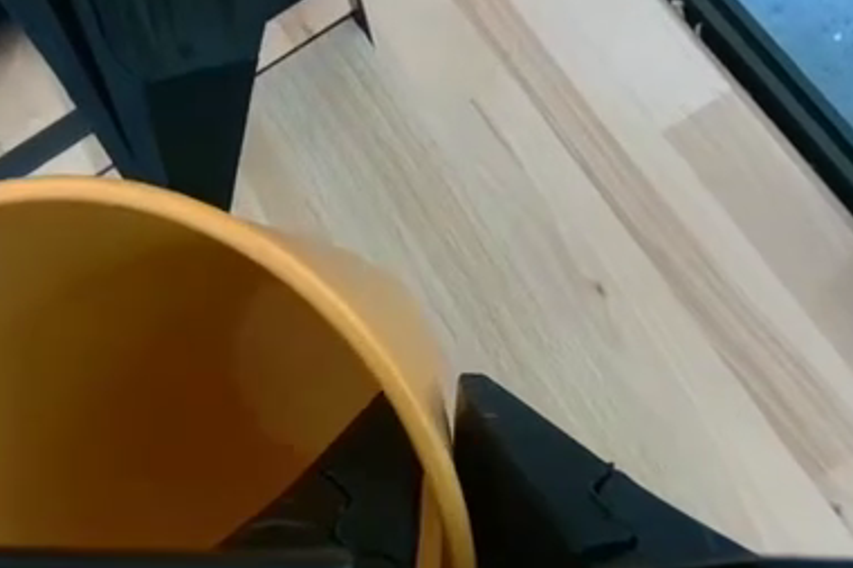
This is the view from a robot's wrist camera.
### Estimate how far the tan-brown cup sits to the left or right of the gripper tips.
left by 2.6 in

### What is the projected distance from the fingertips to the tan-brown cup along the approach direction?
roughly 0.9 in

